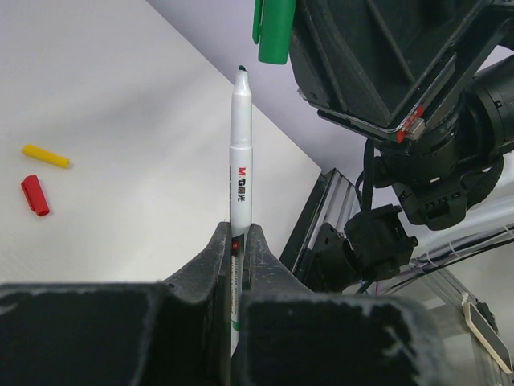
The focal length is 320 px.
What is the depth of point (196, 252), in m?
0.39
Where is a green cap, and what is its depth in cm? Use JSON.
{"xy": [274, 15], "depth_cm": 10.7}
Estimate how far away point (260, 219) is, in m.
0.49
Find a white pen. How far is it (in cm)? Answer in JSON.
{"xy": [242, 152], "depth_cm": 12.7}
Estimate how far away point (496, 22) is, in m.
0.16
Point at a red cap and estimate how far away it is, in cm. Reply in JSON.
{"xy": [30, 186], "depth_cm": 30.1}
